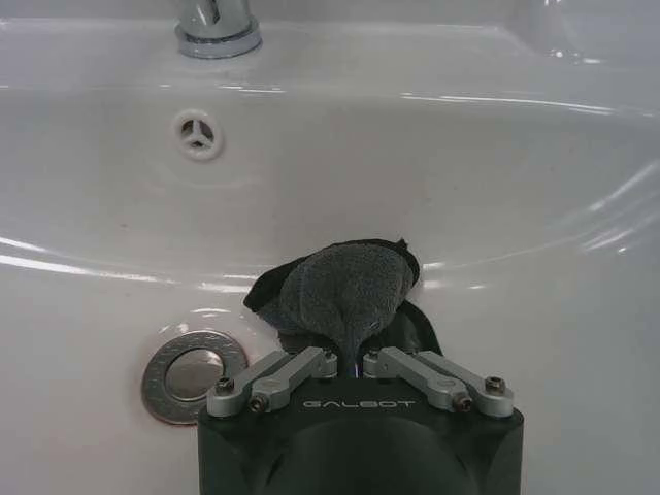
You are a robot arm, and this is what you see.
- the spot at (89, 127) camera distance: 24 cm
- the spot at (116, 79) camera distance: 23 cm
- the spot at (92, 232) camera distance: 28 cm
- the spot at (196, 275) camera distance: 29 cm
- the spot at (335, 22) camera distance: 26 cm
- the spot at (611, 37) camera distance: 23 cm
